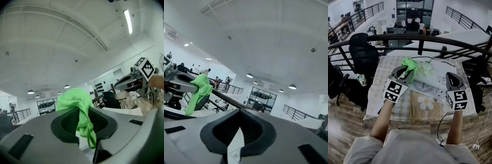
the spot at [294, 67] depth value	316cm
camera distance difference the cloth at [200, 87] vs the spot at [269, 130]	14cm
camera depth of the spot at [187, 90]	16cm
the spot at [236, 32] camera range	228cm
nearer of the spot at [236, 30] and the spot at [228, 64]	The spot at [236, 30]
